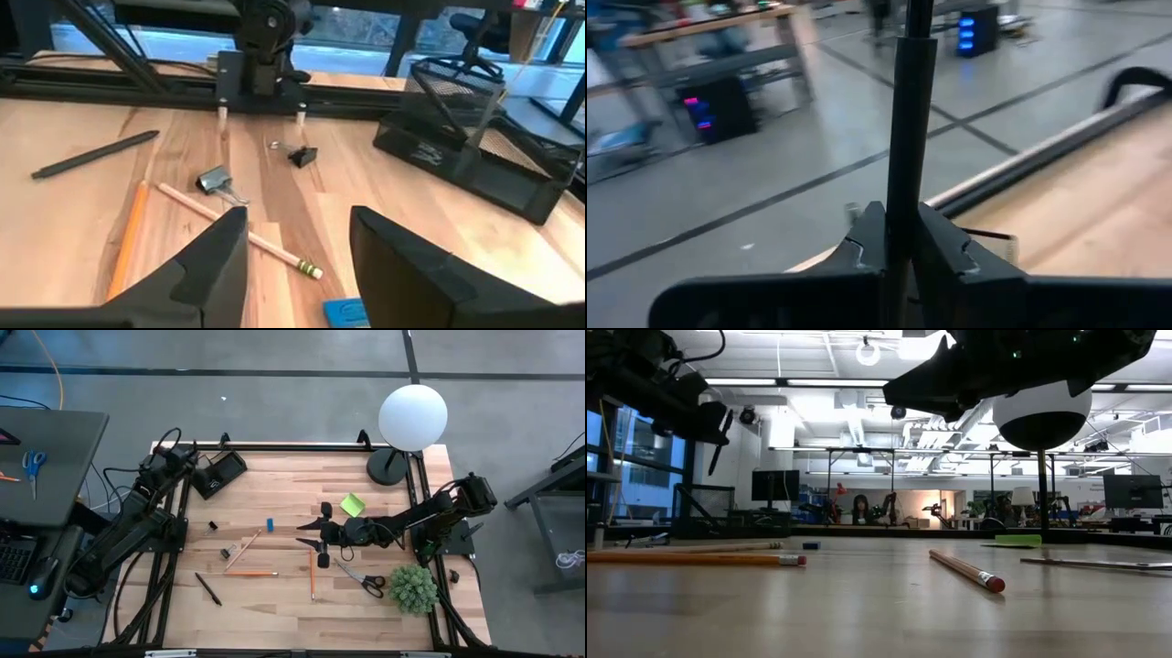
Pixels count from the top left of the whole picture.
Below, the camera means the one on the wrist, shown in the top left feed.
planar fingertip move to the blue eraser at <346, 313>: Right 4.6 cm, down 15.4 cm
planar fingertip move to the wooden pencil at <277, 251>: Left 0.3 cm, down 13.9 cm
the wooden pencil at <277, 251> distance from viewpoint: 33.2 cm
